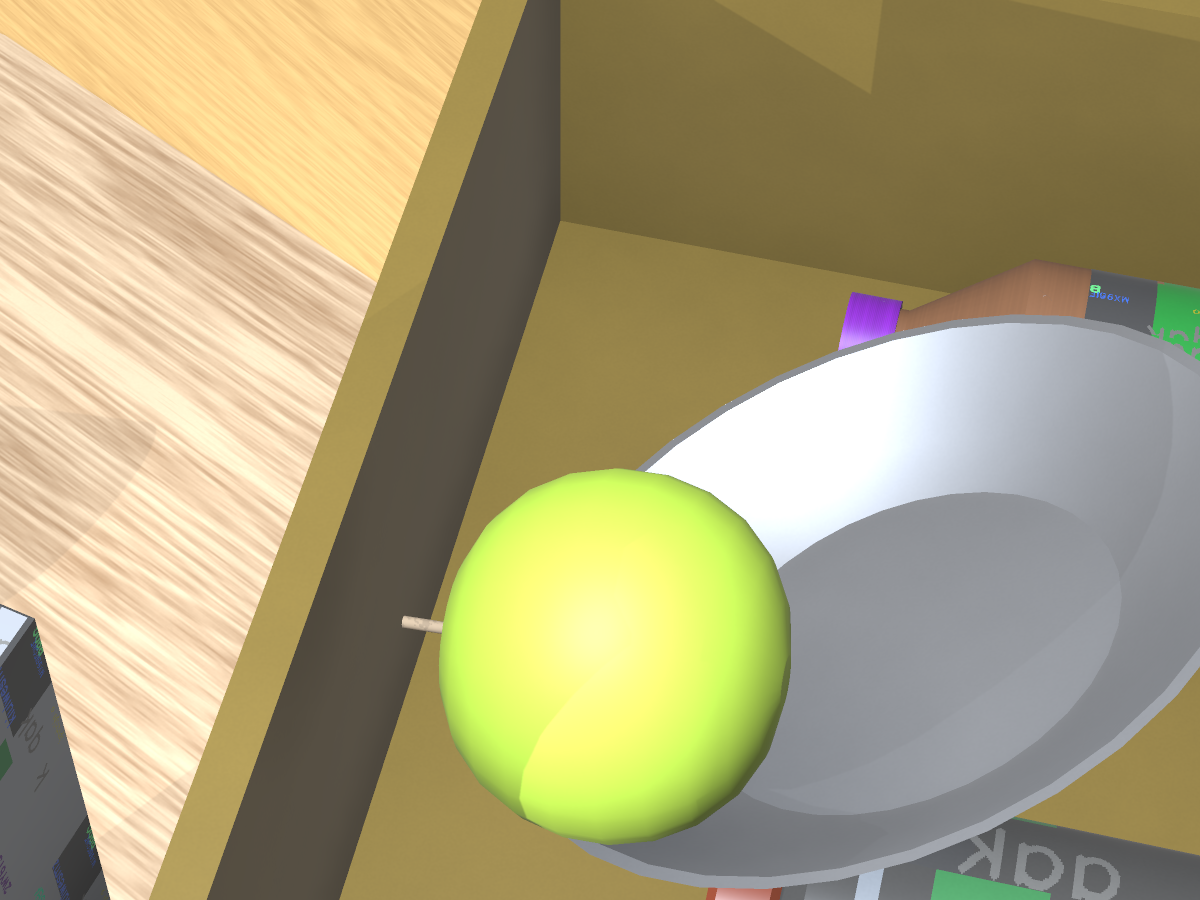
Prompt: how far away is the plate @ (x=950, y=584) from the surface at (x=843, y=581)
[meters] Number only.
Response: 0.027

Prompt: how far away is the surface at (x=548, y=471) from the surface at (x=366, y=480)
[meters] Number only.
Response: 0.141

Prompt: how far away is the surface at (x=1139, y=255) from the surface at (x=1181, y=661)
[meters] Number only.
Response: 0.229

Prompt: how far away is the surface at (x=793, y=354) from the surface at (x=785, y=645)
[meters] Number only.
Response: 0.219

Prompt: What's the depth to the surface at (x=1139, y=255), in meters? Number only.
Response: 0.754

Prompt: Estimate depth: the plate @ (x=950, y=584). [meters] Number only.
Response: 0.623

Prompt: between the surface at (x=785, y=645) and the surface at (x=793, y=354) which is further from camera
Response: surface at (x=793, y=354)

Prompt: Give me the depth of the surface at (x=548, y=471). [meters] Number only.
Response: 0.745

